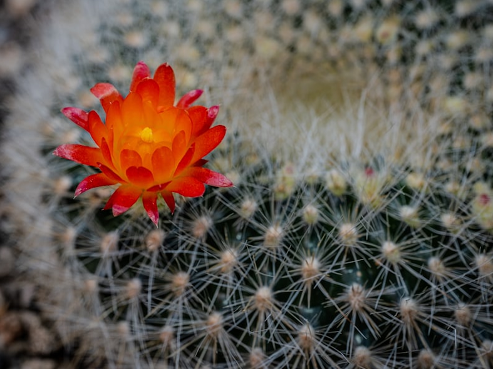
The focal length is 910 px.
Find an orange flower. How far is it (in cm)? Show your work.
Location: (146, 142)
Edges: (56, 148), (215, 146)
Span in pixels = √((215 − 56)² + (148 − 146)²) = 159 px
Real span ≈ 1.8 cm
Distance from the camera = focal length × real span ÷ span in pixels = 910 × 1.8 ÷ 159 = 10.3 cm
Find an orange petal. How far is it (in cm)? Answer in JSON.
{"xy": [81, 154], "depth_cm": 10.3}
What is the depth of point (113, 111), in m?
0.102
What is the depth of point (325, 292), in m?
0.105
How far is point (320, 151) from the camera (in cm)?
11.4
